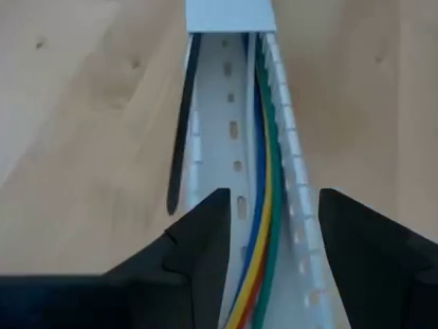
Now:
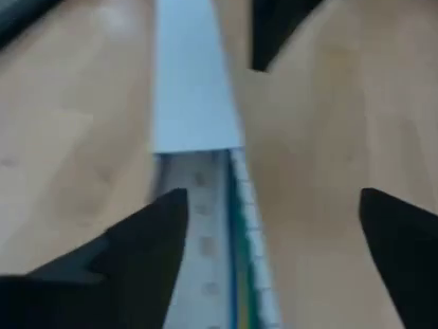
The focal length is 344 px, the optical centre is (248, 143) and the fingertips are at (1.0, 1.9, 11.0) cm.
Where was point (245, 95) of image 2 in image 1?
out of view
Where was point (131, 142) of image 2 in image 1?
[160, 30]
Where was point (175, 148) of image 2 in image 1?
[208, 28]
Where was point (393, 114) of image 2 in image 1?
[428, 20]
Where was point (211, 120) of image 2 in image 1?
out of view
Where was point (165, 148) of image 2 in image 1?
[198, 28]
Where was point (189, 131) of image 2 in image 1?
[225, 9]
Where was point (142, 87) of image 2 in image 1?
out of view
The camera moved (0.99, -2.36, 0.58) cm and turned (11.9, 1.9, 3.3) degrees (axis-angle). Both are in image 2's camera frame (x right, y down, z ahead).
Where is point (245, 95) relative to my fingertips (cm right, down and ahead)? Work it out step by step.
In image 1: out of view, so can't triangulate
Depth ≈ 30.0 cm
Right of the camera = (x - centre x) * depth / focal length = (245 - 248) * 30.0 / 344 = -0.3 cm
Down from the camera = (y - centre y) * depth / focal length = (95 - 143) * 30.0 / 344 = -4.2 cm
Offset = (right, down, depth) - fingertips = (-0.3, -4.2, 30.0) - (1.0, 1.9, 11.0) = (-1.3, -6.1, 19.0) cm
Between the fingers? no
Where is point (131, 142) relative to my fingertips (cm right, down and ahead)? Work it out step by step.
In image 1: (160, 30)
Lens distortion: small
Corrected for the turn = (160, 30) rotated by (-11.9, -1.9, -3.3) degrees = (148, 110)
Shift in y = 110 - 142 = -32 px
Pixels from centre = 110 - 143 = -33 px
Depth = (focal length * move down - pixels from centre * move ahead) / shift = (344 * (-2.36) - (-33) * 0.58) / (-32) = (-811.84 - (-19.14)) / (-32) = -792.7 / (-32) = 24.8 cm
Right of the camera = (x - centre x) * depth / focal length = (131 - 248) * 24.8 / 344 = -8.4 cm
Down from the camera = (y - centre y) * depth / focal length = (142 - 143) * 24.8 / 344 = -0.1 cm
Offset = (right, down, depth) - fingertips = (-8.4, -0.1, 24.8) - (1.0, 1.9, 11.0) = (-9.4, -2.0, 13.8) cm
Between the fingers? no
